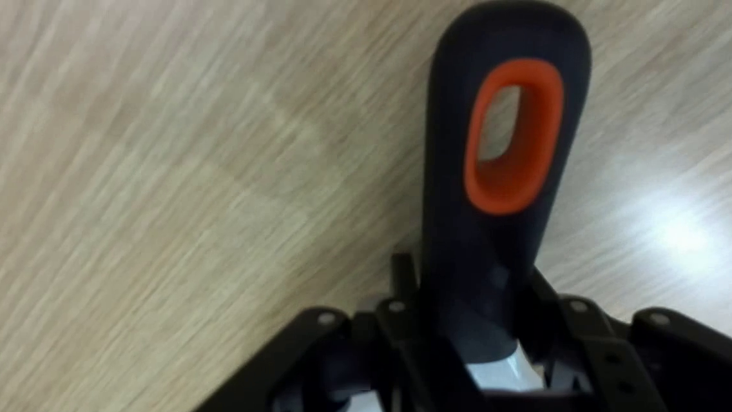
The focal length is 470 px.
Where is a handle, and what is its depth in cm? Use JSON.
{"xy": [515, 42], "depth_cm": 10.4}
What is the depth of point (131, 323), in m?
0.20
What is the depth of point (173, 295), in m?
0.19
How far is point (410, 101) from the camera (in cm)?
14.5
